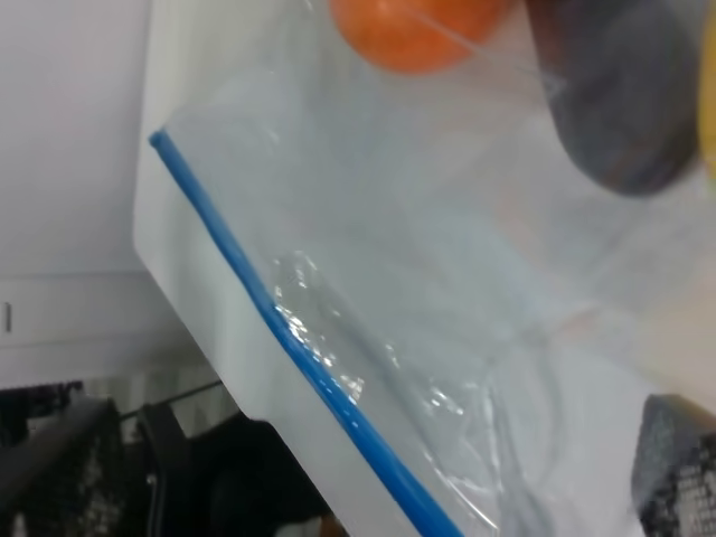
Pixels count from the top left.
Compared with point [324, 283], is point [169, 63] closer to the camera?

No.

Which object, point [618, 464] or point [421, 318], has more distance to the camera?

point [421, 318]

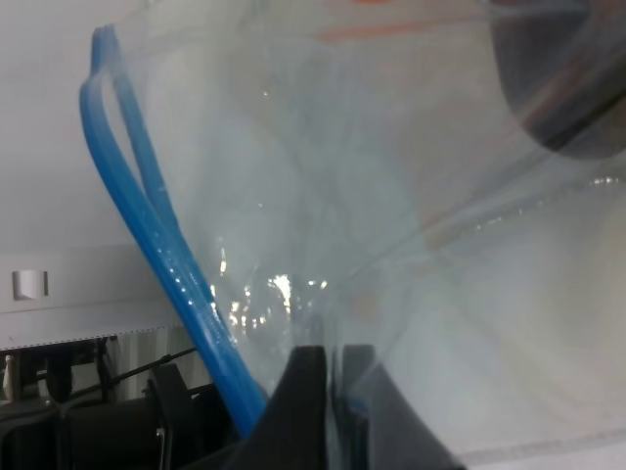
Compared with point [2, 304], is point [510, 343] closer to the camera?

Yes.

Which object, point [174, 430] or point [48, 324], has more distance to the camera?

point [48, 324]

